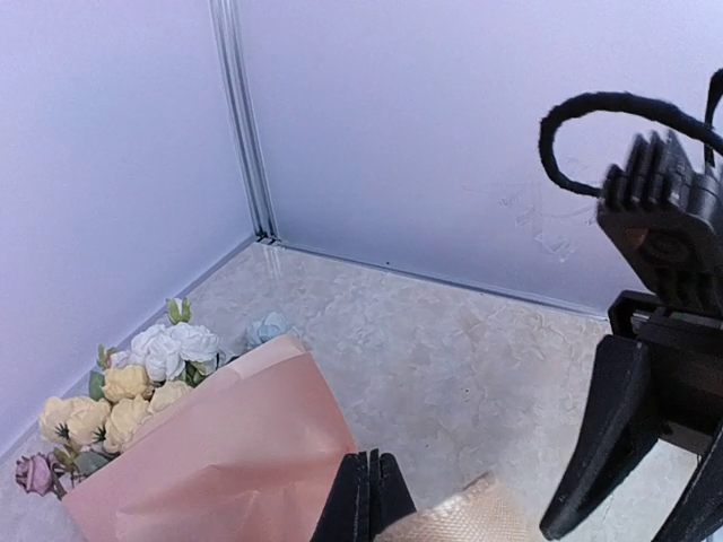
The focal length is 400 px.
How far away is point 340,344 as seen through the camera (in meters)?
0.472

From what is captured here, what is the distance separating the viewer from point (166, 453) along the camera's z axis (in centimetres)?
25.2

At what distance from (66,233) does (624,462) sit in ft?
1.885

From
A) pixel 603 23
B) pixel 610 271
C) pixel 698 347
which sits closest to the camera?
pixel 698 347

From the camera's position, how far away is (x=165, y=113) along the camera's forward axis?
1.673 ft

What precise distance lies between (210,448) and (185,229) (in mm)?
435

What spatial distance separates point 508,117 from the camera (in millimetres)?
461

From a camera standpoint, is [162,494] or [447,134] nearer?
[162,494]

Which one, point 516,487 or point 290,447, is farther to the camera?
point 516,487

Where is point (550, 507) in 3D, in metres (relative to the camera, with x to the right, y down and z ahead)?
(0.065, 0.082, 0.111)

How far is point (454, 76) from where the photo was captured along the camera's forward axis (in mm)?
463

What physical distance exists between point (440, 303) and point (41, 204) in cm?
52.9

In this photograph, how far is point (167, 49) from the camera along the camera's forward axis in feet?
1.567

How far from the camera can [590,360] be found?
40.7 cm

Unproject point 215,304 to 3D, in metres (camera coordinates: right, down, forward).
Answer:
(-0.216, 0.048, 0.558)

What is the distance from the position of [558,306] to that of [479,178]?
0.738ft

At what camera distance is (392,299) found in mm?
534
